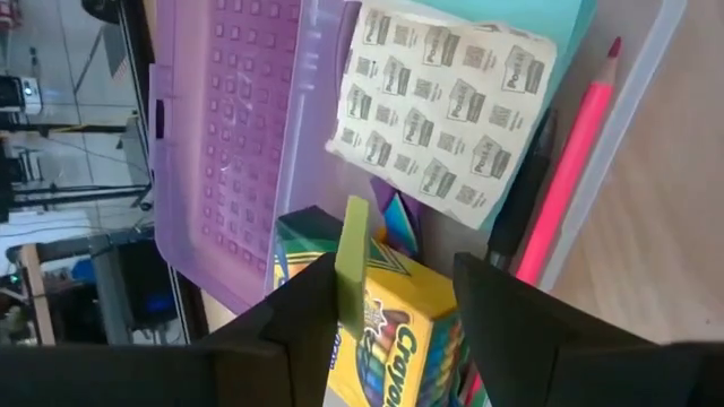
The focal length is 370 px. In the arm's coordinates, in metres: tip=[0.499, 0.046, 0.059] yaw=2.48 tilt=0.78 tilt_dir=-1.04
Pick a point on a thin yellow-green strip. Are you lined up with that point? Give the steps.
Thin yellow-green strip: pixel (353, 266)
Spot straight below the gripper: (398, 270)
Gap right in the image ≈ 0.001 m
Gap up in the image ≈ 0.006 m
Image right, in the arm's axes = (cos(yaw), sin(yaw)) = (cos(2.48), sin(2.48)) = (-0.789, 0.614)
Image up, in the arm's axes = (-sin(yaw), cos(yaw)) = (-0.614, -0.789)
Move = gap right · image right + gap up · image up = 0.001 · (-0.789, 0.614) + 0.006 · (-0.614, -0.789) = (-0.004, -0.004) m
Goal = tip + move = (0.499, 0.046) + (-0.004, -0.004) = (0.495, 0.042) m
Length of the move = √((-0.004)² + (-0.004)²) = 0.006 m
Lined up (within 0.02 m)? 0.006 < 0.02, so yes
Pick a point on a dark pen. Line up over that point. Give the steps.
Dark pen: pixel (523, 193)
Spot straight below the gripper: (398, 270)
Gap right in the image ≈ 0.018 m
Gap up in the image ≈ 0.021 m
Image right, in the arm's axes = (cos(yaw), sin(yaw)) = (cos(2.48), sin(2.48)) = (-0.789, 0.614)
Image up, in the arm's axes = (-sin(yaw), cos(yaw)) = (-0.614, -0.789)
Move = gap right · image right + gap up · image up = 0.018 · (-0.789, 0.614) + 0.021 · (-0.614, -0.789) = (-0.027, -0.006) m
Goal = tip + move = (0.499, 0.046) + (-0.027, -0.006) = (0.472, 0.040) m
Length of the move = √((-0.027)² + (-0.006)²) = 0.028 m
Lined up before the move (within 0.02 m)? 0.028 ≥ 0.02, so no
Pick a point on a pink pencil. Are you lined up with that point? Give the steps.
Pink pencil: pixel (571, 153)
Spot straight below the gripper: (398, 270)
Gap right in the image ≈ 0.033 m
Gap up in the image ≈ 0.036 m
Image right, in the arm's axes = (cos(yaw), sin(yaw)) = (cos(2.48), sin(2.48)) = (-0.789, 0.614)
Image up, in the arm's axes = (-sin(yaw), cos(yaw)) = (-0.614, -0.789)
Move = gap right · image right + gap up · image up = 0.033 · (-0.789, 0.614) + 0.036 · (-0.614, -0.789) = (-0.048, -0.008) m
Goal = tip + move = (0.499, 0.046) + (-0.048, -0.008) = (0.451, 0.038) m
Length of the move = √((-0.048)² + (-0.008)²) = 0.049 m
Lined up (within 0.02 m)? 0.049 ≥ 0.02, so no
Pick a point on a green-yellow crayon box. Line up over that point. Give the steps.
Green-yellow crayon box: pixel (389, 338)
Spot straight below the gripper: (398, 270)
Gap right in the image ≈ -0.021 m
Gap up in the image ≈ -0.034 m
Image right, in the arm's axes = (cos(yaw), sin(yaw)) = (cos(2.48), sin(2.48)) = (-0.789, 0.614)
Image up, in the arm's axes = (-sin(yaw), cos(yaw)) = (-0.614, -0.789)
Move = gap right · image right + gap up · image up = -0.021 · (-0.789, 0.614) + (-0.034) · (-0.614, -0.789) = (0.037, 0.014) m
Goal = tip + move = (0.499, 0.046) + (0.037, 0.014) = (0.536, 0.060) m
Length of the move = √(0.037² + 0.014²) = 0.040 m
Lined up before the move (within 0.02 m)? 0.040 ≥ 0.02, so no
